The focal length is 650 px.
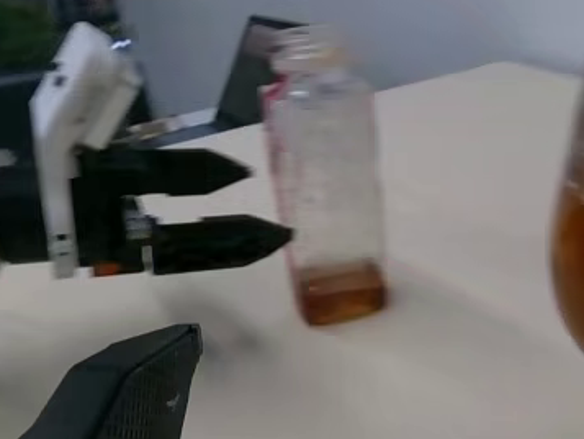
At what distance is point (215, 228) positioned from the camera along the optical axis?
346 mm

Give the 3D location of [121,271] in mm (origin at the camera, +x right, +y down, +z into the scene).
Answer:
(-88, 28, 347)

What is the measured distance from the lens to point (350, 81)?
13.96 inches

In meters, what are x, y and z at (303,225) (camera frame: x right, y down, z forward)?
(0.007, 0.004, 0.360)

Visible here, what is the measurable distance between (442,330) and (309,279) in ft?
0.268

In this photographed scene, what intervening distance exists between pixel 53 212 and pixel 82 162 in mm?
27

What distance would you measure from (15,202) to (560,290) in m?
0.259

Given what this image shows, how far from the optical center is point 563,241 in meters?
0.174

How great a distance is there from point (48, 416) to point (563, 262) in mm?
147

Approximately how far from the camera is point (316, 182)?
1.158 ft

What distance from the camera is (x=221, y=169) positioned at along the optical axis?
400mm

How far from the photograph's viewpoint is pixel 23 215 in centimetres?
32.9

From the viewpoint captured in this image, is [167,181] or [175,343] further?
[167,181]

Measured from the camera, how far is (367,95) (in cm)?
35.1

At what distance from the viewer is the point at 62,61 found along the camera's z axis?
325mm

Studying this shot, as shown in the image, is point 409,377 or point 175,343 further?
point 409,377

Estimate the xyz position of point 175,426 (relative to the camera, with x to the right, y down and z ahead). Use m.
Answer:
(-0.016, 0.029, 0.089)

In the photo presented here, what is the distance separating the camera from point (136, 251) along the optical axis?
13.26 inches

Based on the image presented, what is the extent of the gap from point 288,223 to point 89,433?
297 millimetres

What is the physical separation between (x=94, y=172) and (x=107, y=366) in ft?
0.866
